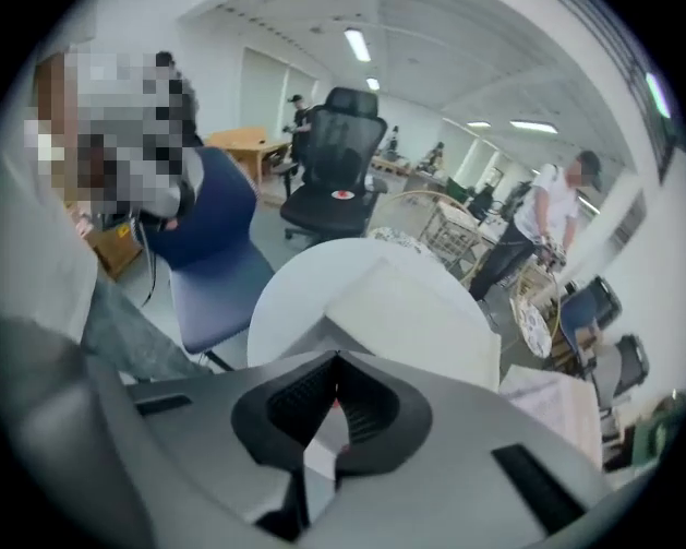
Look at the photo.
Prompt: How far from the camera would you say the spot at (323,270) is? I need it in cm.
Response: 33.8

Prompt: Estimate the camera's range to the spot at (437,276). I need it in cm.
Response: 39.4

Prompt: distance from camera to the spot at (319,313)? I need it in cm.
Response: 27.0

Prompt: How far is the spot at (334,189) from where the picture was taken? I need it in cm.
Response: 113.6

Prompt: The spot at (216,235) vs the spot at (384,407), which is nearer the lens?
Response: spot at (384,407)

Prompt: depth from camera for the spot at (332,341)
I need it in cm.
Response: 18.5

